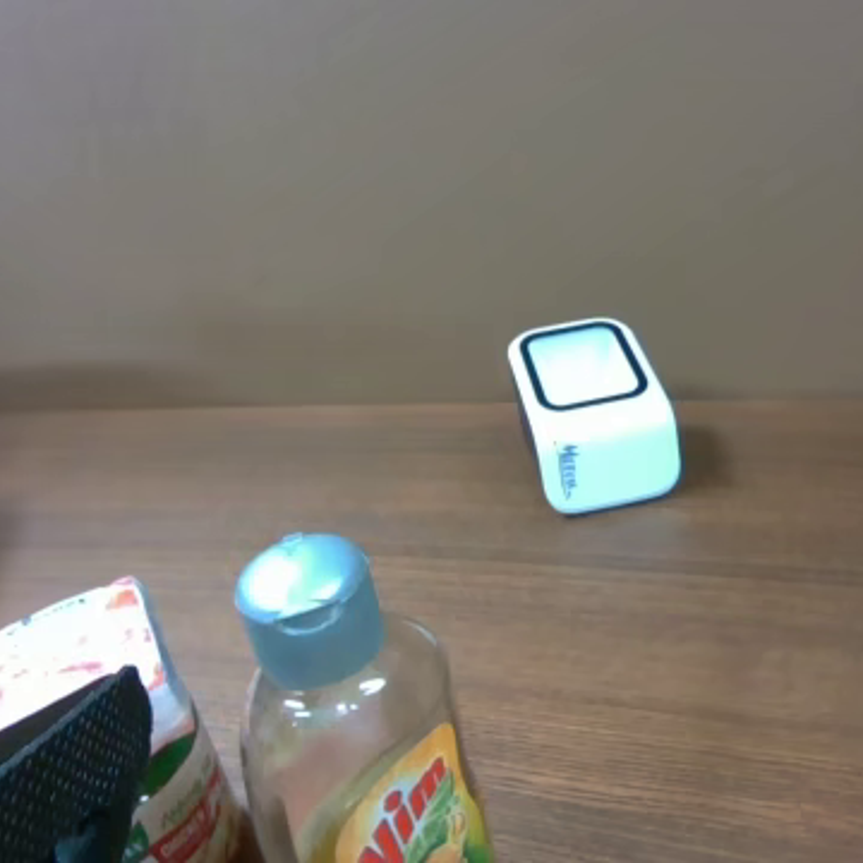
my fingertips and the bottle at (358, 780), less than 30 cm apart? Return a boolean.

True

